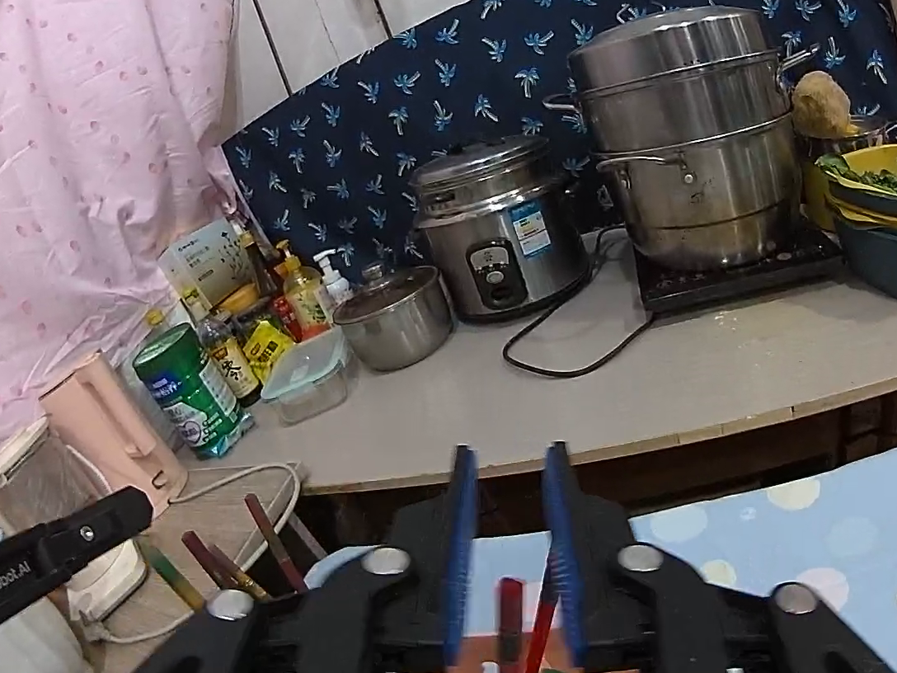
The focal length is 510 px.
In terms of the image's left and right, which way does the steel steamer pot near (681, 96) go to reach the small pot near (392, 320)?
left
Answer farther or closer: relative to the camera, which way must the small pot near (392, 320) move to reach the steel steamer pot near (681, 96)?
closer
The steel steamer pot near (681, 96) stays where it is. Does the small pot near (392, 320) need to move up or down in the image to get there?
up
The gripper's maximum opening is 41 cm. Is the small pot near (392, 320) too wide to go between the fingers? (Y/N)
N.
